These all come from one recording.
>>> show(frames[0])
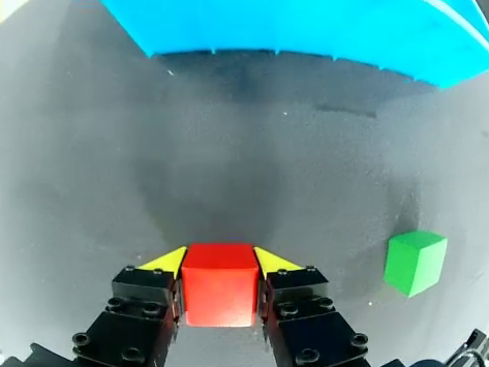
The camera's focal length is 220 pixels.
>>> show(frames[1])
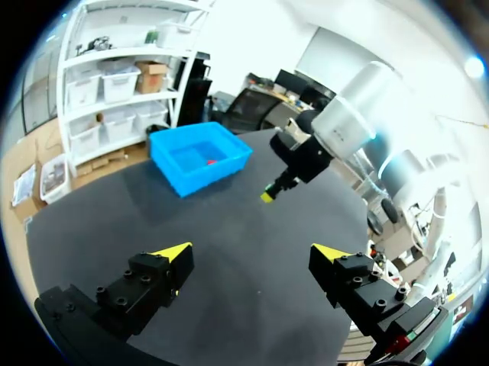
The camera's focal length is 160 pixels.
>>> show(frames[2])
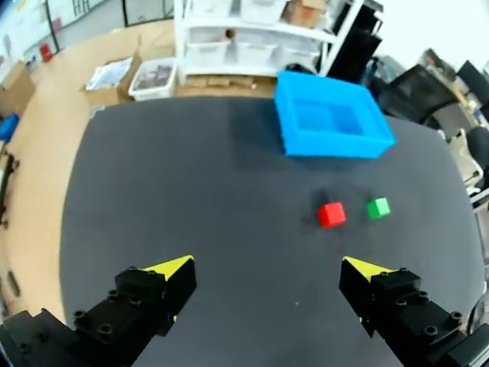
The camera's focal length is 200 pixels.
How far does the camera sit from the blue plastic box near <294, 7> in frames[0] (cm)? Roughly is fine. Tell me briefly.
Maybe 6 centimetres.

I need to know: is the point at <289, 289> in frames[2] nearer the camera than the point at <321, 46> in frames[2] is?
yes

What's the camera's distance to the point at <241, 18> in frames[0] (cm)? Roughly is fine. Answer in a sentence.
That's 7 centimetres.

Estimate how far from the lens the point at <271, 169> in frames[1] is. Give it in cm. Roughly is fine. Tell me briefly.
Estimated at 55 centimetres.

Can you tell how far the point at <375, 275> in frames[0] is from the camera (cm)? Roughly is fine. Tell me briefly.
Close to 11 centimetres.

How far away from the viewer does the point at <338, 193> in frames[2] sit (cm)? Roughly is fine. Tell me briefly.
Looks like 33 centimetres.

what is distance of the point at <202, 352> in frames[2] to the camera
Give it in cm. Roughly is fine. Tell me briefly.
Roughly 20 centimetres.

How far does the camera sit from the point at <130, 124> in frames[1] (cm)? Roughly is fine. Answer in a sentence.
I'd say 101 centimetres.

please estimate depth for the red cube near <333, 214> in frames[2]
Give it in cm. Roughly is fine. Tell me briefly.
About 28 centimetres.

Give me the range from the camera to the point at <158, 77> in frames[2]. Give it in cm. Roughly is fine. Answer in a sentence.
It's about 125 centimetres away.

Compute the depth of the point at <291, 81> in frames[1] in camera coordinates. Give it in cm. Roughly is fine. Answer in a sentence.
It's about 254 centimetres away.

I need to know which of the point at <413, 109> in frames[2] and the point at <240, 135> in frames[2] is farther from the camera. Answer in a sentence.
That would be the point at <413, 109> in frames[2].

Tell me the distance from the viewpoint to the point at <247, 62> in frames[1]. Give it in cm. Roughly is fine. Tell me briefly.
Somewhere near 199 centimetres.

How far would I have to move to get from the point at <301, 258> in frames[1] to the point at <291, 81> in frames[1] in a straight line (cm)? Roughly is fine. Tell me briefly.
316 centimetres

